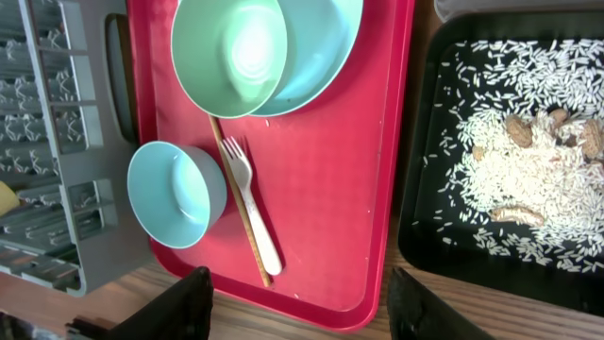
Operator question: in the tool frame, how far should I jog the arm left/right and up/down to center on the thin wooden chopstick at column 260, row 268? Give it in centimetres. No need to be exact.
4 cm to the left, then 18 cm down.
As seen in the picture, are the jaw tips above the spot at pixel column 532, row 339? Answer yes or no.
Yes.
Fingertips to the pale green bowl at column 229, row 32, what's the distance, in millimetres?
Approx. 279 mm.
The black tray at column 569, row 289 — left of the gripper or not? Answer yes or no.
No.
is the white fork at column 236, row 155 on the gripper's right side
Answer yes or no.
No.
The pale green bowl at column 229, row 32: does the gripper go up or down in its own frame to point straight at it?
Up.
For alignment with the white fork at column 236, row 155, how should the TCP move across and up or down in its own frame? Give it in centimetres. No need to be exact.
7 cm to the left, then 5 cm down.
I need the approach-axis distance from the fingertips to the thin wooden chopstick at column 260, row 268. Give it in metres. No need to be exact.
Approx. 0.20 m.
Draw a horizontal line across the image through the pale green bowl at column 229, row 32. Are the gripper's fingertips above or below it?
Below.
